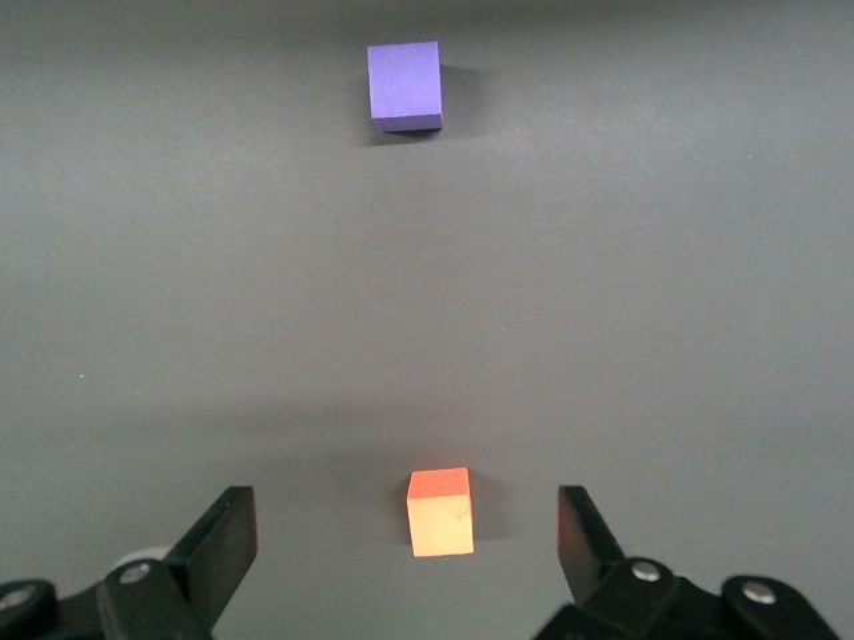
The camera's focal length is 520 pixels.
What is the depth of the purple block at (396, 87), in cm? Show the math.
Real span ≈ 6.1 cm
Opposite edges: (369, 89), (440, 85)
Span in pixels = √((440 - 369)² + (89 - 85)²) = 71 px
Distance from the camera = focal length × real span / span in pixels = 520 × 6.1 / 71 = 44.7 cm
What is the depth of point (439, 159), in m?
0.508
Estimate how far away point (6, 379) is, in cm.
57.1
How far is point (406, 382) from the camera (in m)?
0.544
